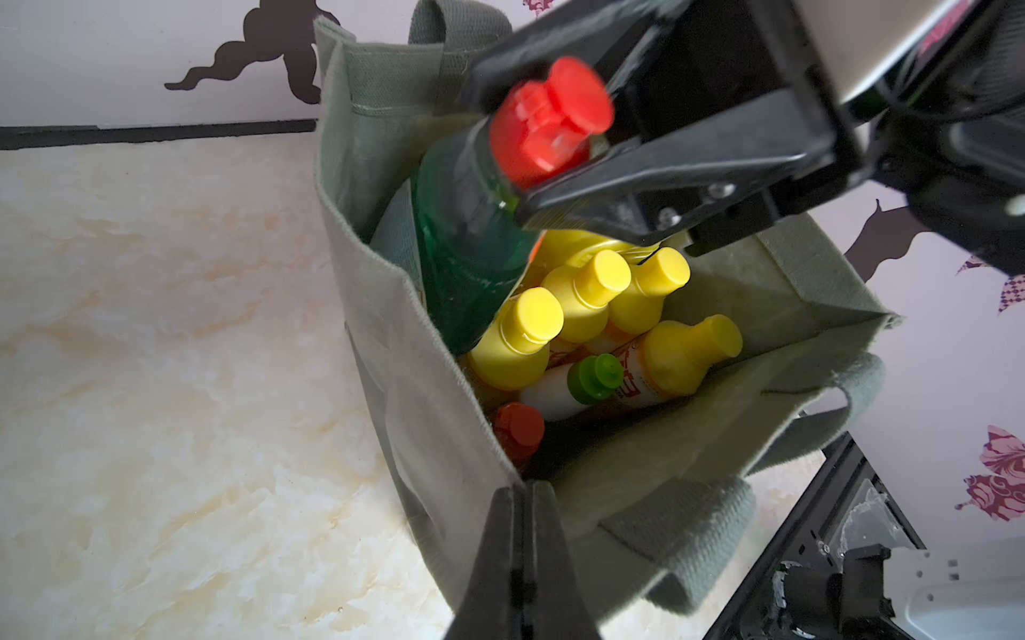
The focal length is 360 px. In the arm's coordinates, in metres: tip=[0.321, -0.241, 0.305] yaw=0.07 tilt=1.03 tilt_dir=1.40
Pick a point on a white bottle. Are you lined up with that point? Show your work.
White bottle: pixel (548, 394)
Spot straight below the gripper: (402, 520)
Error right in the image ≈ 0.076 m
Error up in the image ≈ 0.075 m
Image right, in the arm's axes = (cos(yaw), sin(yaw)) = (cos(0.07), sin(0.07)) = (0.998, 0.070)
Image up, in the arm's axes = (-sin(yaw), cos(yaw)) = (-0.070, 0.998)
Move = error right × image right + error up × image up = 0.076 × (0.998, 0.070) + 0.075 × (-0.070, 0.998) = (0.071, 0.080) m
Target = tip + move = (0.321, -0.241) + (0.071, 0.080) = (0.392, -0.161) m
Length of the move = √(0.071² + 0.080²) = 0.107 m
Lined up (within 0.02 m)? 0.107 ≥ 0.02, so no
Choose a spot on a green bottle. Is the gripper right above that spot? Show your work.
Green bottle: pixel (471, 239)
Spot straight below the gripper: (402, 520)
Error right in the image ≈ -0.017 m, ignoring height (the point only appears right of the landing spot because of the viewpoint)
Error up in the image ≈ 0.080 m
Image right, in the arm's axes = (cos(yaw), sin(yaw)) = (cos(0.07), sin(0.07)) = (0.998, 0.070)
Image up, in the arm's axes = (-sin(yaw), cos(yaw)) = (-0.070, 0.998)
Move = error right × image right + error up × image up = -0.017 × (0.998, 0.070) + 0.080 × (-0.070, 0.998) = (-0.023, 0.079) m
Target = tip + move = (0.321, -0.241) + (-0.023, 0.079) = (0.298, -0.162) m
Length of the move = √((-0.023)² + 0.079²) = 0.082 m
Lined up (within 0.02 m)? 0.082 ≥ 0.02, so no
